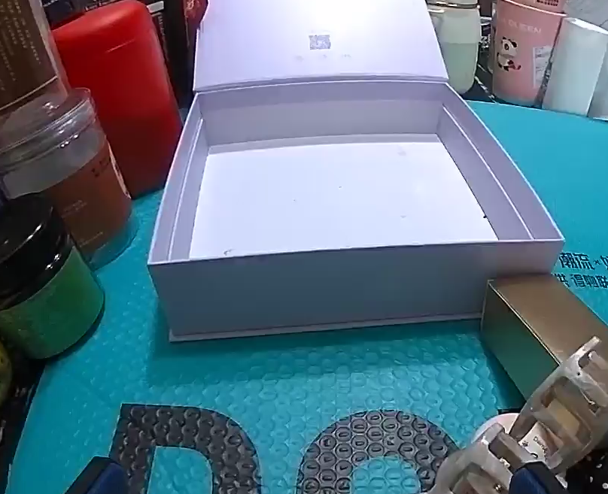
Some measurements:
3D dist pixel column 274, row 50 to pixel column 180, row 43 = 11.1cm
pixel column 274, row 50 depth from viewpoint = 39.1cm
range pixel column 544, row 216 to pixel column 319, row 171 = 18.5cm
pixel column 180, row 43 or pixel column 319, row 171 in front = pixel column 319, row 171
